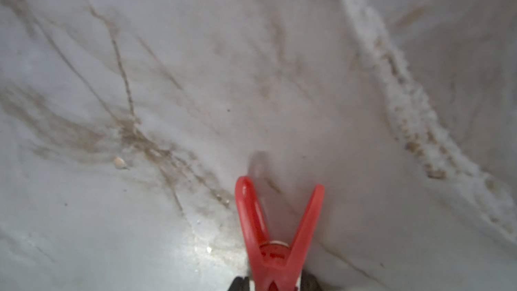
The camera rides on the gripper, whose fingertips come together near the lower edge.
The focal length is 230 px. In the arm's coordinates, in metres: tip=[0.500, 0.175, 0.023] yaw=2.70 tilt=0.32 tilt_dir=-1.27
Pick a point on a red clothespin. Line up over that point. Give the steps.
Red clothespin: pixel (272, 261)
Spot straight below the gripper: (277, 288)
Gap right in the image ≈ 0.000 m
Gap up in the image ≈ 0.019 m
Image right, in the arm's axes = (cos(yaw), sin(yaw)) = (cos(2.70), sin(2.70)) = (-0.904, 0.427)
Image up, in the arm's axes = (-sin(yaw), cos(yaw)) = (-0.427, -0.904)
Move = gap right * image right + gap up * image up = 0.000 * (-0.904, 0.427) + 0.019 * (-0.427, -0.904) = (-0.008, -0.017) m
Goal = tip + move = (0.500, 0.175) + (-0.008, -0.017) = (0.492, 0.158) m
Length of the move = sqrt((-0.008)^2 + (-0.017)^2) = 0.019 m
Lined up before the move (within 0.02 m)? 0.019 < 0.02, so yes
